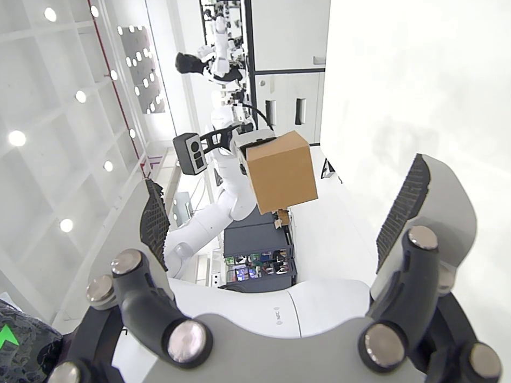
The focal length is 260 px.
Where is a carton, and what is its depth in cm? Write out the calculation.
Position in the image: (283, 171)
Edge pixels: (251, 182), (312, 162)
Apparent size = √((312 - 251)² + (182 - 162)²) = 64 px
Real size ≈ 8.3 cm
Distance from the camera = focal length · real size / apparent size = 260 · 8.3 / 64 = 33.7 cm
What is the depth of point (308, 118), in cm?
119.9
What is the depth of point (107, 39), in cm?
578.7
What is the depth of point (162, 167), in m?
6.94
